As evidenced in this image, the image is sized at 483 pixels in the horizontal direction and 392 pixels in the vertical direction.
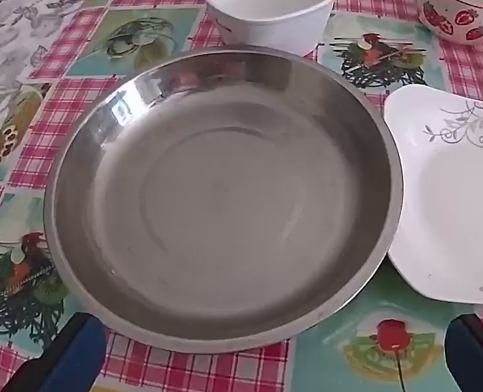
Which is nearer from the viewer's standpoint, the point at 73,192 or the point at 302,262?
the point at 302,262

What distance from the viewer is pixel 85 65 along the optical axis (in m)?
0.377

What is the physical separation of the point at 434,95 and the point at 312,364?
21.9cm

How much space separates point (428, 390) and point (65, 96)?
38.4 cm

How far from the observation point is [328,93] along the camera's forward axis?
294mm

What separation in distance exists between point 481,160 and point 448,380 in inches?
6.68

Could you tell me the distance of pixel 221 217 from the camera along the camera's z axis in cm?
27.4

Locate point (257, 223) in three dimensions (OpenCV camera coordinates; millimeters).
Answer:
(10, 18, 269)

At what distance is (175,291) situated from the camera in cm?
24.7

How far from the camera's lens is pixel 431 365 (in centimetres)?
20.5

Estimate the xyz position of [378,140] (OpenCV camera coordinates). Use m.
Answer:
(0.092, -0.038, 0.259)

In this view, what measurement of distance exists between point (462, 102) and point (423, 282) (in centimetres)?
16.2

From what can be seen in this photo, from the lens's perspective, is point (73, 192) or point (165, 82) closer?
point (73, 192)

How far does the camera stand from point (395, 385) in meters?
0.202

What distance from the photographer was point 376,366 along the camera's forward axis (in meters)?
0.210

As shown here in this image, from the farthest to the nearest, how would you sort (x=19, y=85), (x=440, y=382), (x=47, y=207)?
(x=19, y=85) > (x=47, y=207) > (x=440, y=382)

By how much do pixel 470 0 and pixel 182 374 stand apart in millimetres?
455

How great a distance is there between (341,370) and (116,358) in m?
0.135

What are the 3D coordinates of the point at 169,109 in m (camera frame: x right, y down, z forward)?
(-0.060, -0.071, 0.325)

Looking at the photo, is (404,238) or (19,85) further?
(19,85)

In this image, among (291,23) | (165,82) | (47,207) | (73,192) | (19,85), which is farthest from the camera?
(19,85)

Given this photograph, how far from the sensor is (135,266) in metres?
0.259

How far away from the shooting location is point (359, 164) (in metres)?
0.274
